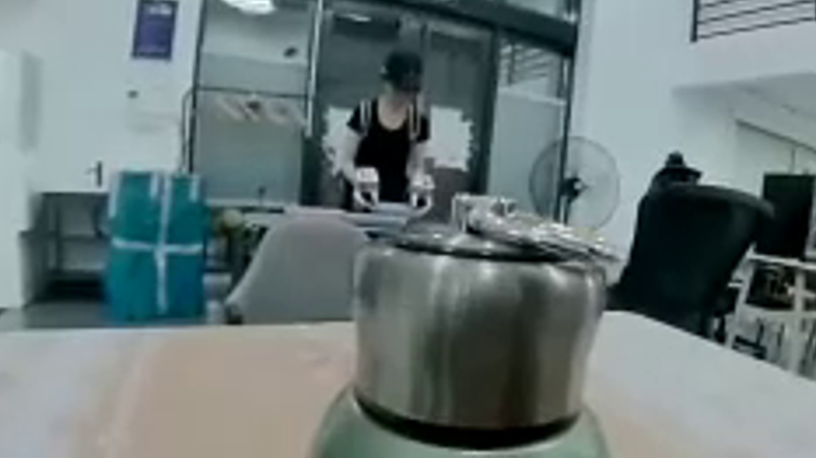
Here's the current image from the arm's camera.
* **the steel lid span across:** 4.4 centimeters
